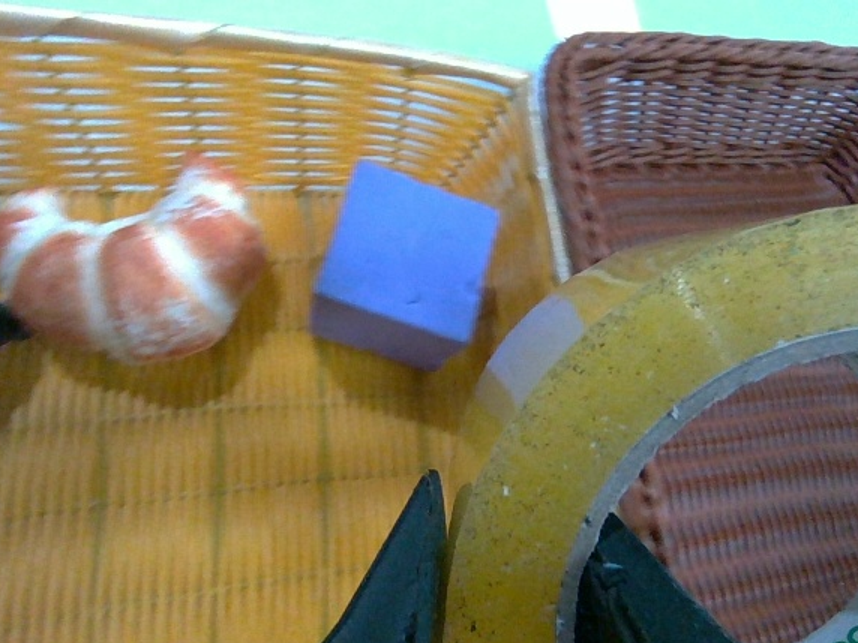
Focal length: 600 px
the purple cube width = 6.0 cm
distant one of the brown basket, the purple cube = The brown basket
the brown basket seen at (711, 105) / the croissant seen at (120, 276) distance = 30.0 cm
